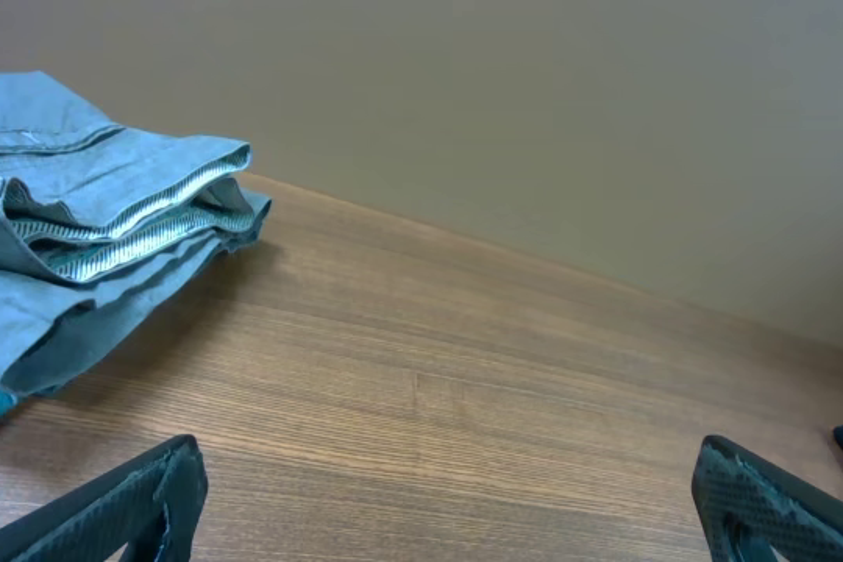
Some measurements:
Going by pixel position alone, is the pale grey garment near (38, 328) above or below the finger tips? Above
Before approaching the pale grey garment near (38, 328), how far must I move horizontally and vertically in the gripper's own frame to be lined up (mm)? Left by 177 mm, down by 40 mm
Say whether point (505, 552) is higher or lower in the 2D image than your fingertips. Lower
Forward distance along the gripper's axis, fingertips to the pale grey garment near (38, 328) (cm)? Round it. 11 cm
